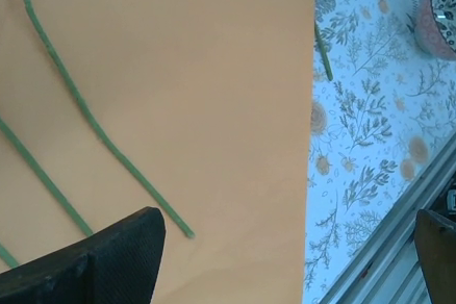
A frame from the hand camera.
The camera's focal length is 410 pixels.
What is the Euclidean distance from the gripper fingertips to the paper at (x=178, y=18)? Report lengths in cm. 30.1
